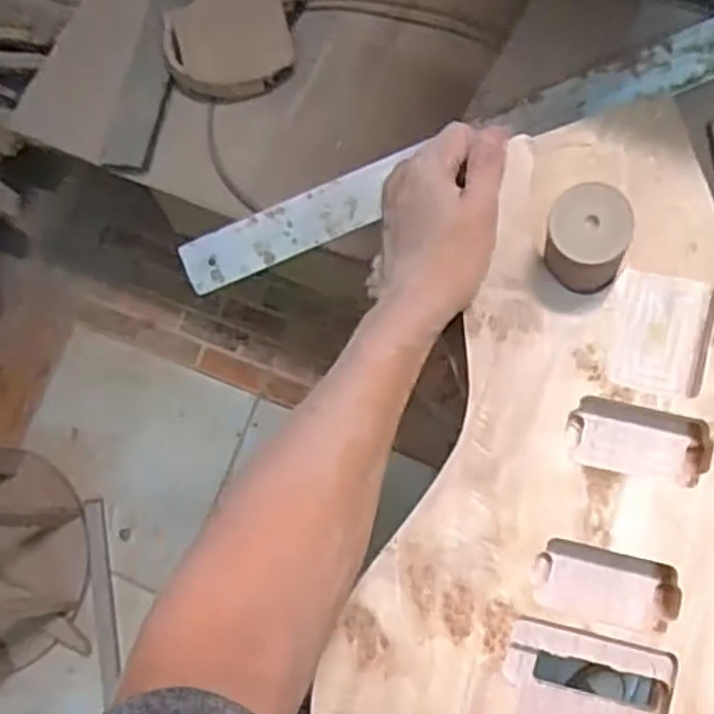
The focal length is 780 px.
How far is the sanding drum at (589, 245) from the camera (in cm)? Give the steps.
Edge pixels: (589, 182), (589, 294)
Actual size ≈ 6.6 cm
Size in pixels = 294 - 182 = 112 px
Depth = focal length * actual size / size in pixels = 780 * 6.6 / 112 = 46.0 cm
